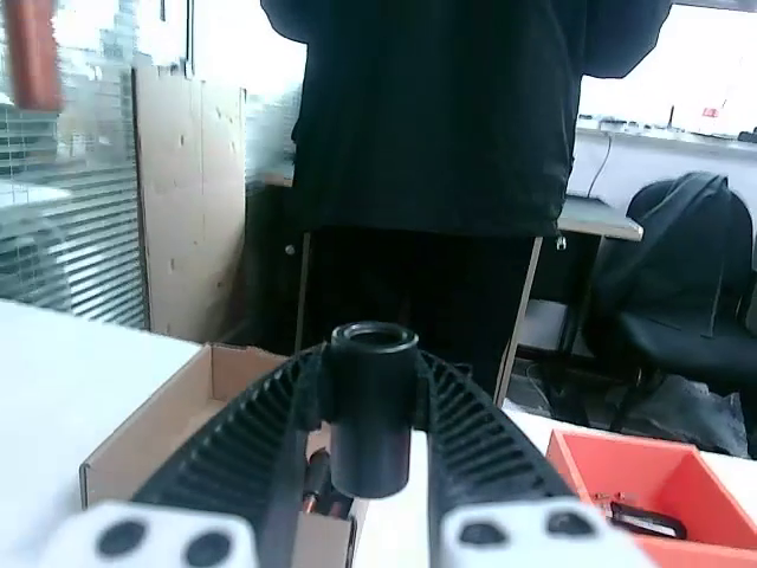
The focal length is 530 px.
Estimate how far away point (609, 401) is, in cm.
177.3
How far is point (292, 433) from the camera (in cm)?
10.2
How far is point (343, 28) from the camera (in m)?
0.72
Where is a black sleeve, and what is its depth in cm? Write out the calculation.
Pixel: (374, 410)
Edges: (374, 322), (374, 497)
Span in pixels = 497 - 322 = 175 px
Physical span ≈ 4.3 cm
Depth = focal length * physical span / span in pixels = 530 * 4.3 / 175 = 13.0 cm
